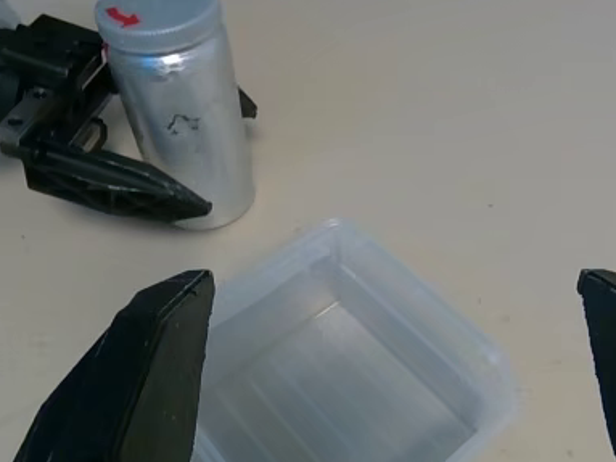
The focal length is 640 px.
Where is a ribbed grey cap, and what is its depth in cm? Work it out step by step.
Pixel: (156, 13)
Opposite edges: (95, 13), (219, 13)
Span in the image = 219 - 95 = 124 px
Physical span ≈ 5.0 cm
Depth = focal length × physical span / span in the image = 640 × 5.0 / 124 = 25.8 cm
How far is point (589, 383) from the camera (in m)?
0.26
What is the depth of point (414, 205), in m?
0.34
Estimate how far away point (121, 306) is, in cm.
29.7
